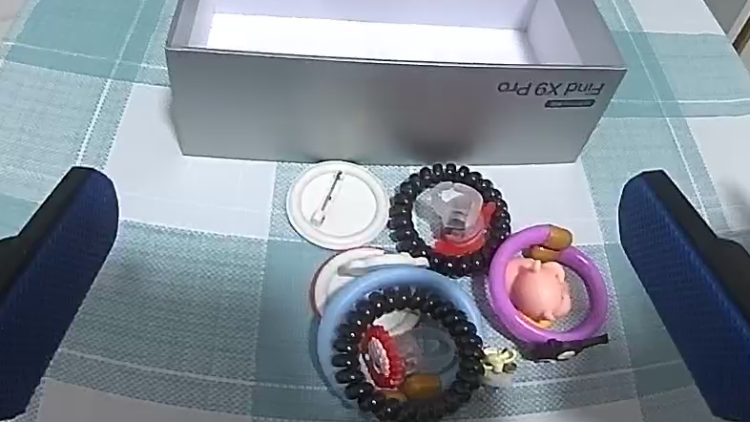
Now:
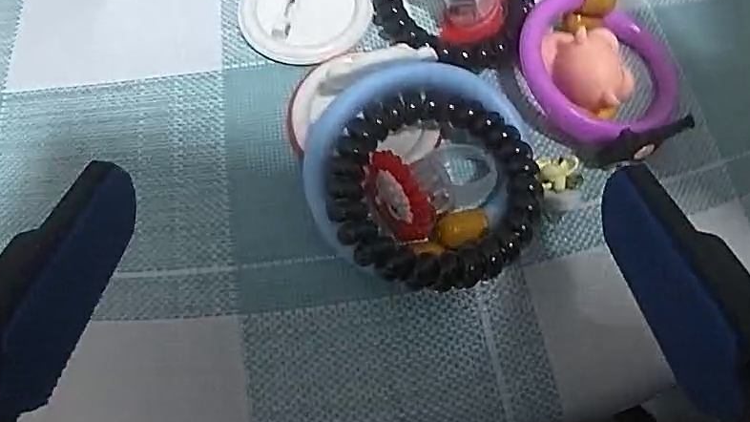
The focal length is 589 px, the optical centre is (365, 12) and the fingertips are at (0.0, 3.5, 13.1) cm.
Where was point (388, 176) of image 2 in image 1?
[377, 342]
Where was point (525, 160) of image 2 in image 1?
[475, 349]
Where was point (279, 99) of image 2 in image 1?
[307, 271]
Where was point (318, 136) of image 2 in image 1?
[333, 307]
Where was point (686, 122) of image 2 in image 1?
[602, 339]
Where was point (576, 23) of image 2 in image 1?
[538, 253]
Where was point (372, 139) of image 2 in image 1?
[371, 316]
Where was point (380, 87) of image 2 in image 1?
[384, 281]
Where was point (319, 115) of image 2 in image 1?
[335, 289]
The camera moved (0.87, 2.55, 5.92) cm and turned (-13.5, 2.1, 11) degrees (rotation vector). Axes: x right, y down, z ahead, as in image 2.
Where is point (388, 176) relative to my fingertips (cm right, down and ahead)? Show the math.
Match in image 1: (377, 342)
Lens distortion: too large to triangulate
Estimated depth ≈ 13.4 cm
Right of the camera = (x - centre x) * depth / focal length = (388 - 365) * 13.4 / 589 = 0.5 cm
Down from the camera = (y - centre y) * depth / focal length = (176 - 12) * 13.4 / 589 = 3.7 cm
From the fingertips = (right, down, depth) - fingertips = (0.5, 3.7, 13.4) - (0.0, 3.5, 13.1) = (0.5, 0.2, 0.3) cm
Is that point where the fingertips would close? yes
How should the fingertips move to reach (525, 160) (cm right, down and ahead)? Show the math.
Match in image 1: (475, 349)
Lens distortion: too large to triangulate
Estimated depth ≈ 13.7 cm
Right of the camera ≈ 3.9 cm
Down from the camera ≈ 3.6 cm
From the fingertips = (right, down, depth) - fingertips = (3.9, 3.6, 13.7) - (0.0, 3.5, 13.1) = (3.9, 0.1, 0.6) cm
Is that point where the fingertips would close? maybe
